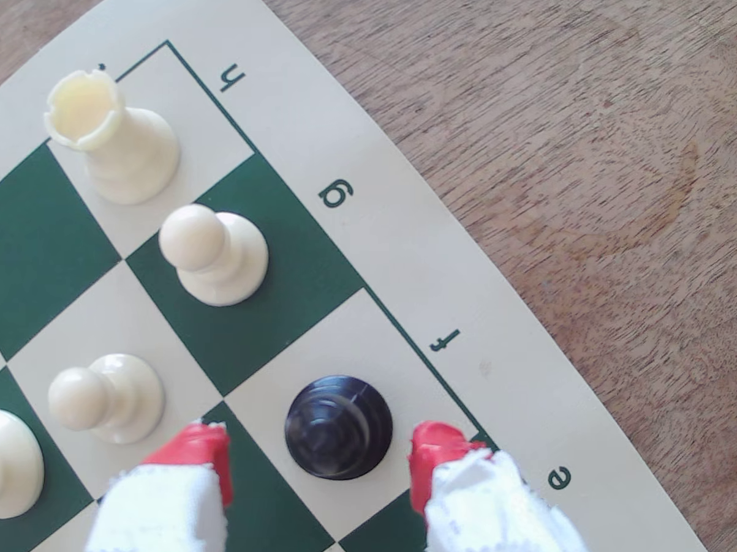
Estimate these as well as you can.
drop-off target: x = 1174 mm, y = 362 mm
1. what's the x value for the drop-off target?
The drop-off x is 1174 mm.
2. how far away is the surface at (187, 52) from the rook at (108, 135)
approx. 4.4 cm
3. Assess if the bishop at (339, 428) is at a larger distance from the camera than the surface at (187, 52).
nope
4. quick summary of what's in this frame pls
A gripper with red tips is over the corner of a green and white chess mat on a wooden surface, with one black piece between its fingers and several white pieces nearby.
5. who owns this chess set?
Can't tell from the photo.
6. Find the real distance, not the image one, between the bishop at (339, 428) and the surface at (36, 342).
approx. 7.3 cm
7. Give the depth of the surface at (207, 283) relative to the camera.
approx. 14.9 cm
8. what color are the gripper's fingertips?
The gripper's fingertips are red.
